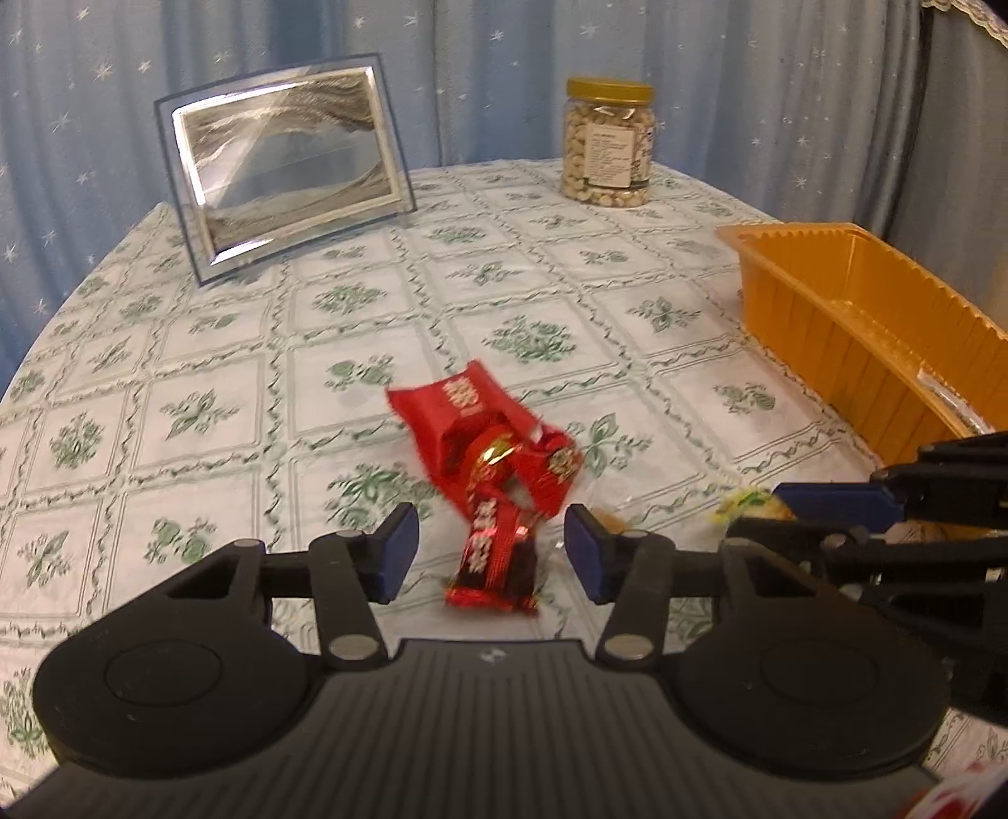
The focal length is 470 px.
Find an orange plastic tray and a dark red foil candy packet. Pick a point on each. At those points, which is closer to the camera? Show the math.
Orange plastic tray: at (880, 328), depth: about 30.4 cm
Dark red foil candy packet: at (477, 439), depth: about 19.7 cm
Compare the depths: 19.7 < 30.4
Closer to the camera: dark red foil candy packet
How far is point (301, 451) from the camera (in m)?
0.22
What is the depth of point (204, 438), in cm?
22.1
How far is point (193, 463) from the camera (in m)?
0.21
